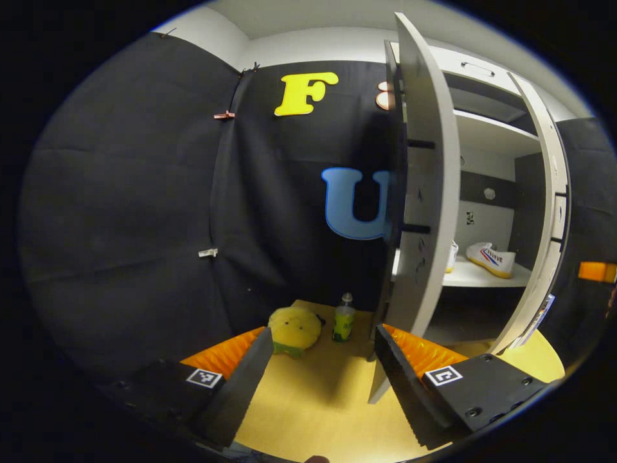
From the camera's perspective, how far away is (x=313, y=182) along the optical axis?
2.628 feet

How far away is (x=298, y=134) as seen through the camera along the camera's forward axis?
0.787 meters

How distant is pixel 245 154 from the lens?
0.827 meters

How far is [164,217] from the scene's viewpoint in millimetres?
588

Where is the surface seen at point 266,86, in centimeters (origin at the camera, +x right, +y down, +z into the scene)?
(-22.9, -83.8, 78.2)

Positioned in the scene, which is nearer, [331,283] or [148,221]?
[148,221]

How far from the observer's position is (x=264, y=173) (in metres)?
0.824

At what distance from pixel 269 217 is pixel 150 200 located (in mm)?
488

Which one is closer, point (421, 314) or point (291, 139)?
point (421, 314)

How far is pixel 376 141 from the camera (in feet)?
2.317

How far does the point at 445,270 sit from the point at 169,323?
2.866 ft

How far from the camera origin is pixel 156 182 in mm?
531

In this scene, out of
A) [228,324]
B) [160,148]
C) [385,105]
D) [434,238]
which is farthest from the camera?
[228,324]

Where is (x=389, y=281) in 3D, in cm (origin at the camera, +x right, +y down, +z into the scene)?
(17.6, 12.5, 41.0)

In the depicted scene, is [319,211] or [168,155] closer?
[168,155]

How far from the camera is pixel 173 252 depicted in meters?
0.633

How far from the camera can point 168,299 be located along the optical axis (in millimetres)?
602

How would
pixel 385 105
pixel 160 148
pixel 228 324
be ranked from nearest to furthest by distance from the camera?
pixel 160 148, pixel 385 105, pixel 228 324

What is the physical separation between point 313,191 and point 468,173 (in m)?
0.605

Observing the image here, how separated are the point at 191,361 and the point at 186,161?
0.780 m

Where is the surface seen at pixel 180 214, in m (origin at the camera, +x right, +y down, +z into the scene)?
(-0.476, -0.072, 0.657)

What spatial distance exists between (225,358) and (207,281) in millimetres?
826

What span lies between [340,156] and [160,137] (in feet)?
2.261
